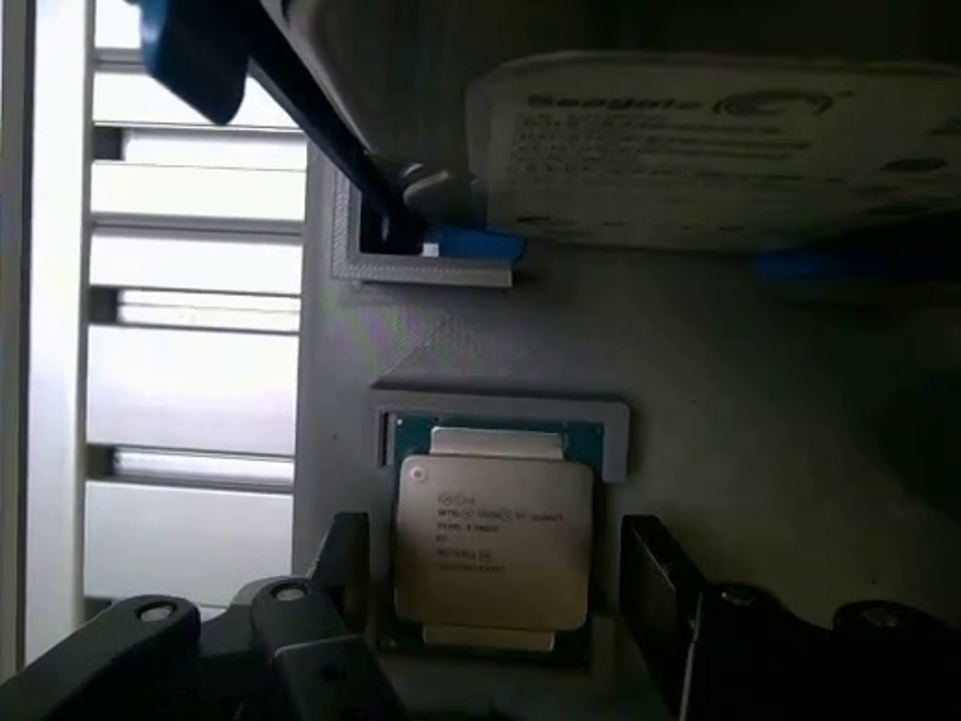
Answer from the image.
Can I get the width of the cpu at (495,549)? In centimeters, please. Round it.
4 cm.
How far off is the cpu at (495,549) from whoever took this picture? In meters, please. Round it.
0.15 m.
